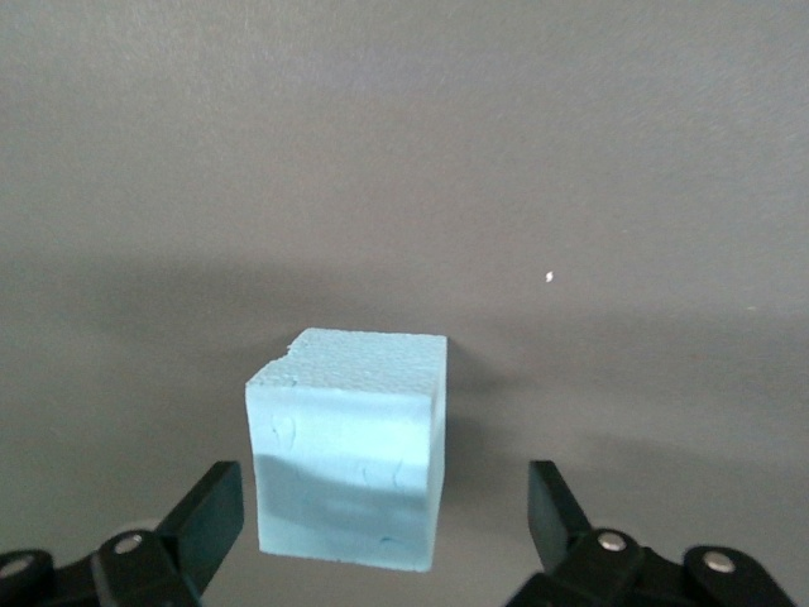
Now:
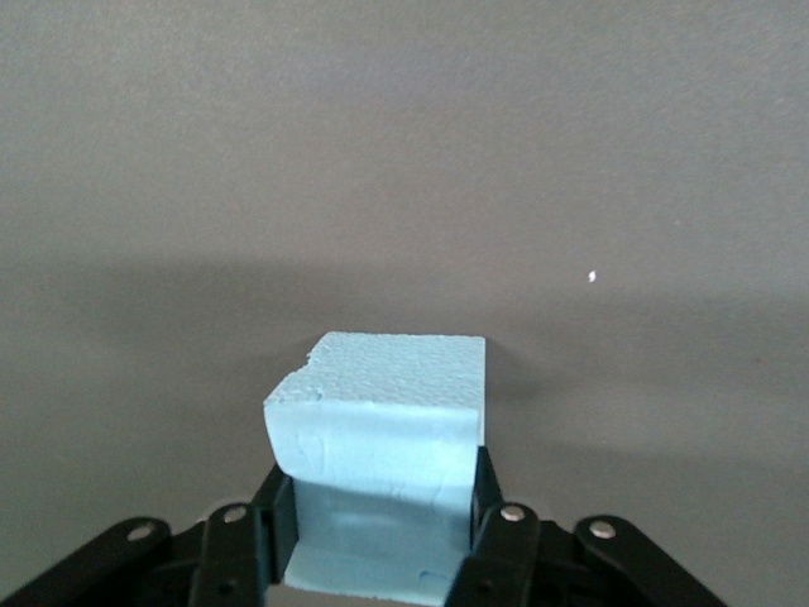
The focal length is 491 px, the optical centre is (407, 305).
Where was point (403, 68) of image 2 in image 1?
[386, 84]
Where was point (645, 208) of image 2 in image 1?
[597, 217]
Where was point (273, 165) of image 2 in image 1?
[266, 165]
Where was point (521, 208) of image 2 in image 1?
[487, 213]
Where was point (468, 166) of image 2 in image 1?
[441, 173]
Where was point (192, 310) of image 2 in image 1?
[186, 296]
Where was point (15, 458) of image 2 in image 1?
[13, 431]
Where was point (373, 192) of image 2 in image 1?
[355, 194]
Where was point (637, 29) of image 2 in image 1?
[592, 59]
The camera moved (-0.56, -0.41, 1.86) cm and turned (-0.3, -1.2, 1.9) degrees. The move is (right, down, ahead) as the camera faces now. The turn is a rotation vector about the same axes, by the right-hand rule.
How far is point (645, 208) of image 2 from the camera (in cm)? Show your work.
Match in image 1: (597, 217)
Lens distortion: small
Without the rotation = (597, 217) rotated by (0.3, 1.2, -1.9) degrees = (606, 207)
Parallax in x = 606 - 645 = -39 px
Pixels from centre = 606 - 407 = 199 px
Depth = (focal length · move right - pixels from centre · move ahead) / parallax = (491 · (-0.56) - 199 · 1.86) / (-39) = (-274.96 - 370.14) / (-39) = -645.1 / (-39) = 16.5 cm
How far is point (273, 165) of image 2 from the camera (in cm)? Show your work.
Match in image 1: (266, 165)
Lens distortion: small
Without the rotation = (266, 165) rotated by (0.3, 1.2, -1.9) degrees = (272, 168)
Parallax in y = 168 - 165 = 3 px, too small to triangulate
Depth ≈ 17.5 cm
